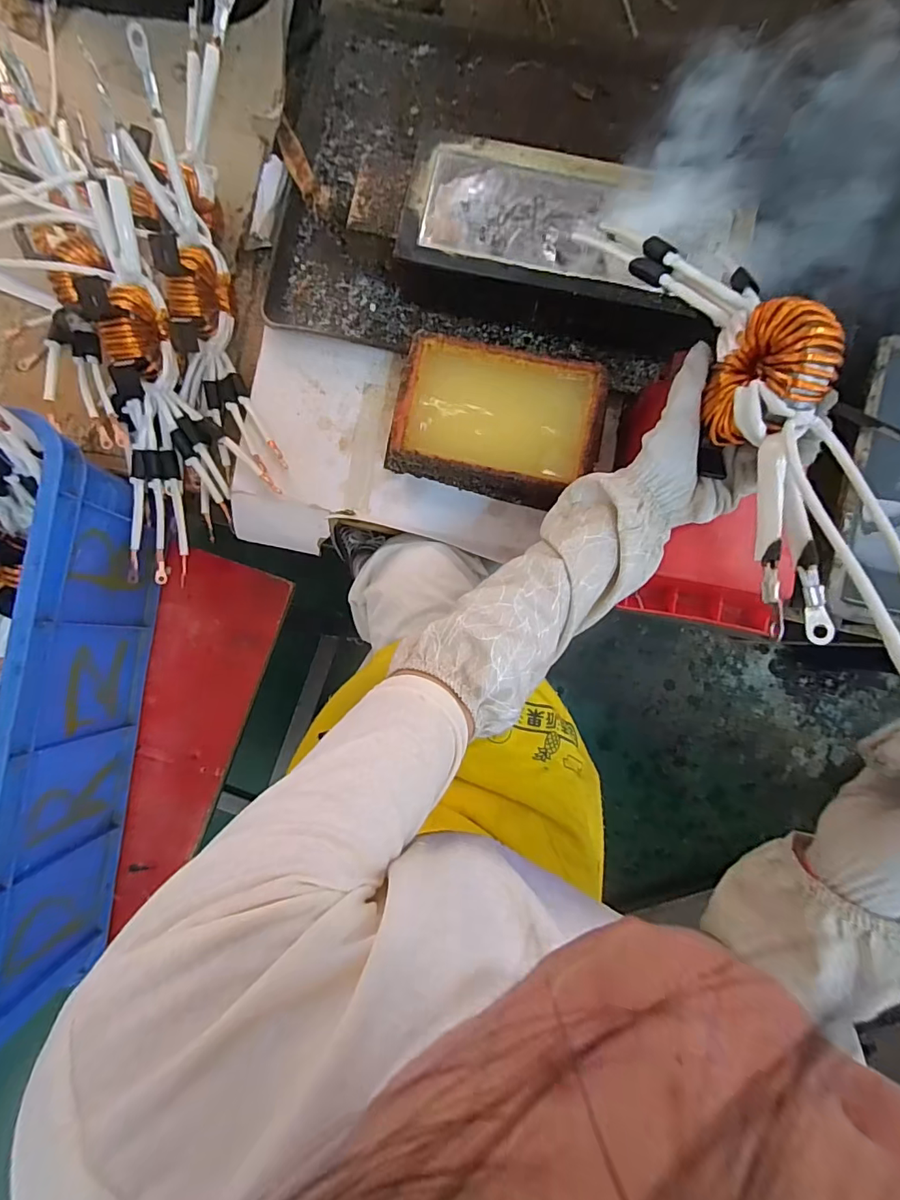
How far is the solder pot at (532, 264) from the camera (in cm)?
52.0
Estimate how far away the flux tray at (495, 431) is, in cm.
52.0
